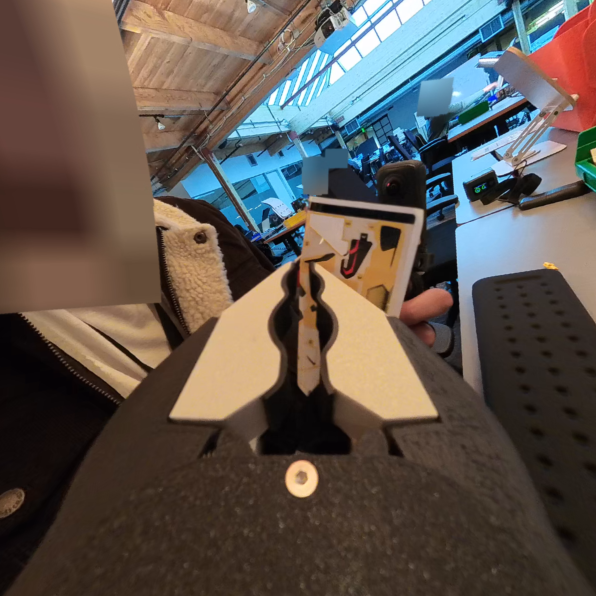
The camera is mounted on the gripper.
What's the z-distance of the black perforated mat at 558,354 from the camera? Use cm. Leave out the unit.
24.2

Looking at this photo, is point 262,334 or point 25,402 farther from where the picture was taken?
point 25,402

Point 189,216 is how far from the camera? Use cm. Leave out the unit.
35.0

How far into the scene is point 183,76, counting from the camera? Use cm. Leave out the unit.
407.1

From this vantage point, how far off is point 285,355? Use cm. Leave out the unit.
8.0

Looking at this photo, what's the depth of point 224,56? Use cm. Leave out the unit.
415.1

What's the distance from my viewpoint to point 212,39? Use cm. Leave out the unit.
351.6

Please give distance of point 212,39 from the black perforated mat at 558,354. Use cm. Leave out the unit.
494.9

